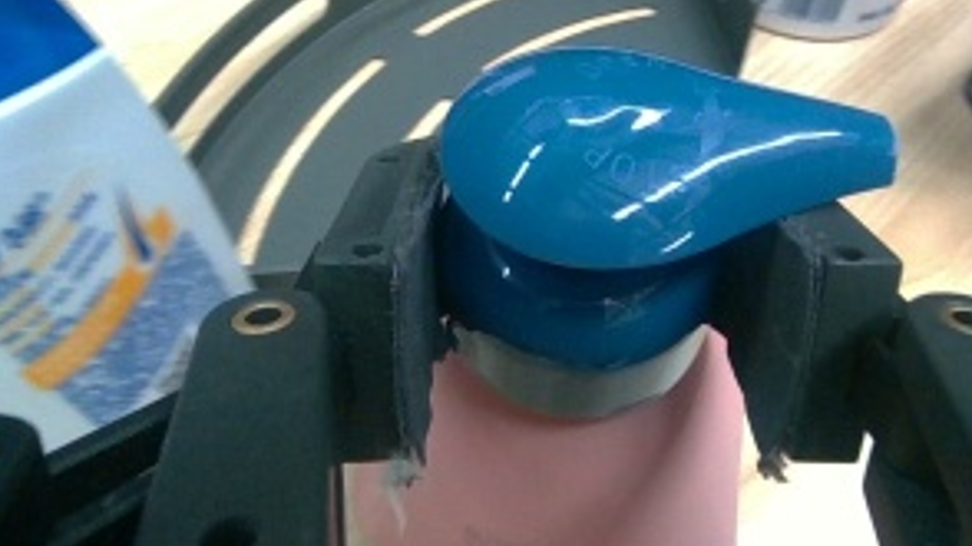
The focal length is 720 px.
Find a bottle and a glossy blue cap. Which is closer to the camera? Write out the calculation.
Bottle: pixel (24, 266), depth ~ 10.5 cm
Glossy blue cap: pixel (623, 157), depth ~ 7.9 cm
Compare the depths: 7.9 < 10.5
Closer to the camera: glossy blue cap
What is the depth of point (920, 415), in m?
0.063
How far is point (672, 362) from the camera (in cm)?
9.4
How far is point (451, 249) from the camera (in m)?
0.093
